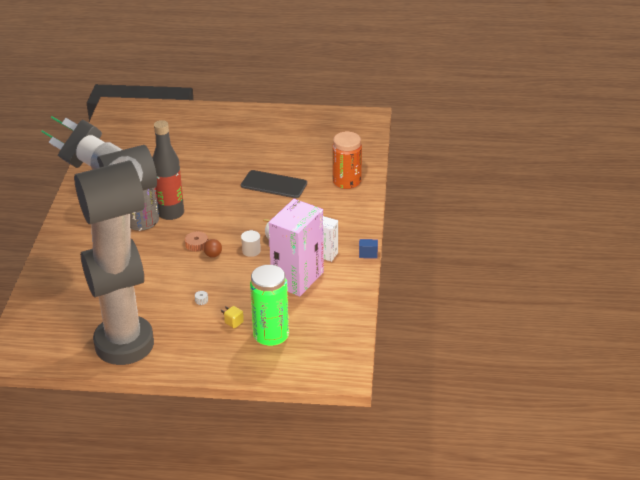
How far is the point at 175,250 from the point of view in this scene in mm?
2444

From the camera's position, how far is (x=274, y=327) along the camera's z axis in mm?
2173

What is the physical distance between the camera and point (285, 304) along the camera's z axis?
216.1 centimetres

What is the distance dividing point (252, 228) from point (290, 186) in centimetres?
16.7

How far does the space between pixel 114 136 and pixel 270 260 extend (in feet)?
2.294

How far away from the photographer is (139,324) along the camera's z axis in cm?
220.8

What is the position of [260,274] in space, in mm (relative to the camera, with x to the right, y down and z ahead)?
(-111, 65, 2139)

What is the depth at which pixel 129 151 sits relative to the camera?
2.215 m

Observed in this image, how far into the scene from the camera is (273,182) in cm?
262.4

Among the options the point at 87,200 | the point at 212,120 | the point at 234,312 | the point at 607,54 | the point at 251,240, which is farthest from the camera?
the point at 607,54

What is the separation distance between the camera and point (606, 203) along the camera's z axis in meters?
3.780

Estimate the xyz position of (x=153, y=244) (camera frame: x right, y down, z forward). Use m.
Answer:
(-0.359, 0.010, 2.461)

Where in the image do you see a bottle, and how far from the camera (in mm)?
(167, 175), 2455 mm

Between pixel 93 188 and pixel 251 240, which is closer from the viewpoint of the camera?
pixel 93 188

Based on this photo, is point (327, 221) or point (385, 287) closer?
point (327, 221)

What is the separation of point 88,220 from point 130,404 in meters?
1.293

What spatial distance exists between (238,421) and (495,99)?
1.847m

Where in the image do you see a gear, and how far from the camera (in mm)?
(195, 241), 2440 mm

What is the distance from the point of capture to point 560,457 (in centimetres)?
292.3
